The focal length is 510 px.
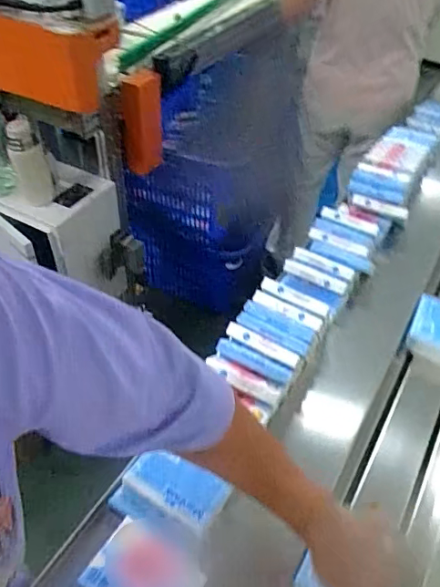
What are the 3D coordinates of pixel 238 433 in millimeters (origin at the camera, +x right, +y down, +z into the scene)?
(17, 134, 484)

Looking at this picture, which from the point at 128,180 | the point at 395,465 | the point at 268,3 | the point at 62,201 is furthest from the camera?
the point at 268,3

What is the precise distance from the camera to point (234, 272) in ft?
5.89

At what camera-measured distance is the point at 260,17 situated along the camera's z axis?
173.1 centimetres

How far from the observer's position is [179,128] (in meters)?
1.91

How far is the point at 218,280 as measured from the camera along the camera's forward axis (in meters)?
1.79

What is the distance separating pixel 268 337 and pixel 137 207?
0.93m

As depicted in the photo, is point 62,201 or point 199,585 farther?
point 62,201

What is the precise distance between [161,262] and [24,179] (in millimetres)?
563

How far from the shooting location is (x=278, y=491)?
1.648 feet

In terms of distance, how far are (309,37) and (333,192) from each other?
1.761 ft

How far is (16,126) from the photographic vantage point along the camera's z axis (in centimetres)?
118.8

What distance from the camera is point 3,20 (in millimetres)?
960

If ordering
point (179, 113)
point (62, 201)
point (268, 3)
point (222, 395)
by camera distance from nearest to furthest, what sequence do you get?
point (222, 395) < point (62, 201) < point (268, 3) < point (179, 113)

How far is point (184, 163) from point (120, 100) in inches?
11.07

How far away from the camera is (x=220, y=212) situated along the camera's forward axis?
1.61 metres

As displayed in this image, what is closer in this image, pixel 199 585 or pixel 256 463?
pixel 256 463

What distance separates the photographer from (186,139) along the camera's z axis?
6.344 ft

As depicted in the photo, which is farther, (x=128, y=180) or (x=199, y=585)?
(x=128, y=180)

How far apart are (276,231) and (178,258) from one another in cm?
59.8

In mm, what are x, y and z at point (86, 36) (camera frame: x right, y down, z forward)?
(-254, -485, 960)

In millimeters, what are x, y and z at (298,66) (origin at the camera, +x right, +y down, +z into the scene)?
(269, -782, 1764)

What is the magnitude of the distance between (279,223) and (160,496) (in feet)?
5.38
